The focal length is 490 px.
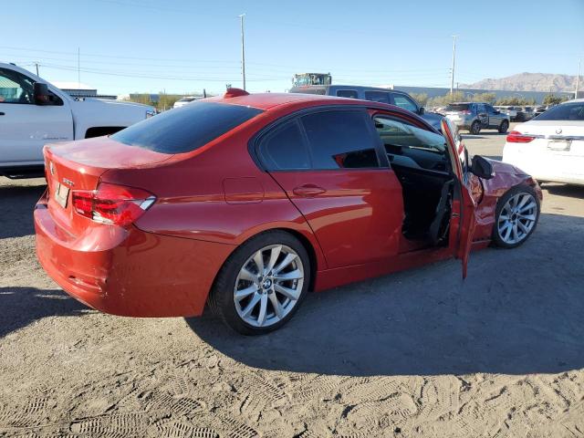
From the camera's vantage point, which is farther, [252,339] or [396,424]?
[252,339]

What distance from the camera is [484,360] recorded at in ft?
10.4

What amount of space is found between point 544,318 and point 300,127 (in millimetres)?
2366

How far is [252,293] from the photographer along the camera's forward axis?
10.8ft

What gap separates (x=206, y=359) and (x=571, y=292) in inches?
125

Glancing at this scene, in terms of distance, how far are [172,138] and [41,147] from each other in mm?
4840

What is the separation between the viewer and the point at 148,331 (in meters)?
3.44

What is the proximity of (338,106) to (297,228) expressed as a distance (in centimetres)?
110

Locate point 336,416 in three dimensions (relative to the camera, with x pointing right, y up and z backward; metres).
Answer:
(0.24, -1.05, -2.61)

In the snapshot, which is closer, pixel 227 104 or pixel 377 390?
pixel 377 390

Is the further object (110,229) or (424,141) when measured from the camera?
(424,141)

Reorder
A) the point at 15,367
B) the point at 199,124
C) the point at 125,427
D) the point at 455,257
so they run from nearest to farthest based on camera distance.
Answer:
the point at 125,427 → the point at 15,367 → the point at 199,124 → the point at 455,257

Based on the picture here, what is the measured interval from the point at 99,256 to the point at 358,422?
5.47 ft

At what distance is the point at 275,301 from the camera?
340cm

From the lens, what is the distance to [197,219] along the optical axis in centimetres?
291

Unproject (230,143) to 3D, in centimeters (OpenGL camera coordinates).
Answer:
(-40, 49, -317)

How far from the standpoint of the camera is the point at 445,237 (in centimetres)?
438

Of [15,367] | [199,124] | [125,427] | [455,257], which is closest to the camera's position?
[125,427]

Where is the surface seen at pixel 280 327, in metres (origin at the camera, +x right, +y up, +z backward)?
(-0.08, -0.76, -3.48)

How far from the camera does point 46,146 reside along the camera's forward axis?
12.7ft

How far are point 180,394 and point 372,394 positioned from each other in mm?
1085

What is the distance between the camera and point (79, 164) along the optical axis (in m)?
3.03

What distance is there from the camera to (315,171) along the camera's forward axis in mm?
3512
